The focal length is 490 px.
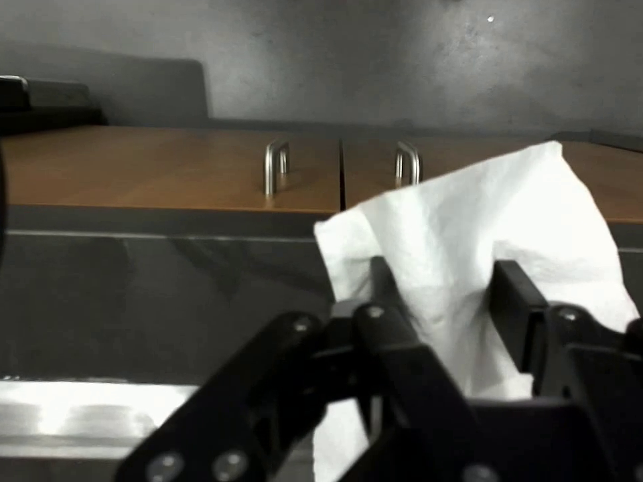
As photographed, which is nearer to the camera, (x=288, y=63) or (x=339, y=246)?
(x=339, y=246)

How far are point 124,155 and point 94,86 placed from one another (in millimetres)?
533

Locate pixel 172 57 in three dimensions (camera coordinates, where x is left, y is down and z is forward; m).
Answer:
(0.282, -0.350, 0.961)

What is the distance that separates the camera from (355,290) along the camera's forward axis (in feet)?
0.550

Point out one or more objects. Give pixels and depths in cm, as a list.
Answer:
- paper towel [566,228]: 16.7 cm

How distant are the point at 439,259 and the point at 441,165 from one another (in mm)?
433

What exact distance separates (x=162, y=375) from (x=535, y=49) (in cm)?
98.4

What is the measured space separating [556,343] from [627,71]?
105.9 centimetres

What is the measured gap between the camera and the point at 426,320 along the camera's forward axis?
0.163 metres

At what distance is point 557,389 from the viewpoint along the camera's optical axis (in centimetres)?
11.0

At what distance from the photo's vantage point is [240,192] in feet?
1.233

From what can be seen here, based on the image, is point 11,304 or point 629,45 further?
point 629,45

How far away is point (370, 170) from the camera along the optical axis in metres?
0.490

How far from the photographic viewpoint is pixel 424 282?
0.527 ft

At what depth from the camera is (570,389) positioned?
0.320 feet

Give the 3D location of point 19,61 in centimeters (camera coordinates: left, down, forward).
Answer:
(56.8, -33.9, 97.6)

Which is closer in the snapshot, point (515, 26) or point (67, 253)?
point (67, 253)

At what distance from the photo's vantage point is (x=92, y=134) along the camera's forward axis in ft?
2.471
